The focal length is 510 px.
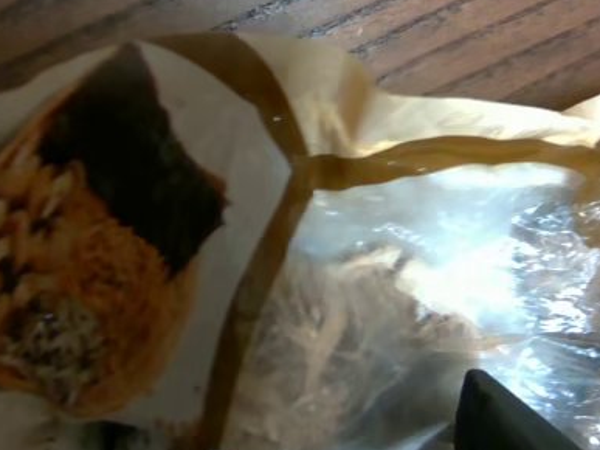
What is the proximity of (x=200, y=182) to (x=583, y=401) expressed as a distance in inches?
3.70

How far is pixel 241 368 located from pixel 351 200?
3.5 centimetres

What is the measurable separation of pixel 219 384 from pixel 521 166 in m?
0.066

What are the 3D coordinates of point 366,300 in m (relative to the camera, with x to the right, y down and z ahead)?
(0.012, 0.013, 0.090)

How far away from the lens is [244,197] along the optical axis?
0.083 m

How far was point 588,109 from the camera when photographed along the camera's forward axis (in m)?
0.097

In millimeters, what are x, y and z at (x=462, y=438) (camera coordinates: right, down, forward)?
(24, 31, 73)

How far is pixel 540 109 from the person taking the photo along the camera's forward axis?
0.100 m

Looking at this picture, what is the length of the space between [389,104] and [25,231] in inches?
2.49

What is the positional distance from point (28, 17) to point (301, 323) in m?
0.066

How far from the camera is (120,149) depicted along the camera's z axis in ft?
0.251

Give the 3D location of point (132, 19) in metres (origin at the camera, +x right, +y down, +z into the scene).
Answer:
(-0.027, -0.033, 0.079)

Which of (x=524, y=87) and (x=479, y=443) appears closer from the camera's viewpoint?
(x=479, y=443)

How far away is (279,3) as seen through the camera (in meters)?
0.084

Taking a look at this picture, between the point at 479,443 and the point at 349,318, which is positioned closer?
the point at 479,443

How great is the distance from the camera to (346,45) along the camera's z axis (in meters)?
0.088

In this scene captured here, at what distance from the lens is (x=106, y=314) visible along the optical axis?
78 mm

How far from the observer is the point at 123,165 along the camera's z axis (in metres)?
0.077

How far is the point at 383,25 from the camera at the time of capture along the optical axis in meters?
0.089

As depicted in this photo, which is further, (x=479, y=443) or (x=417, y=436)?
(x=417, y=436)
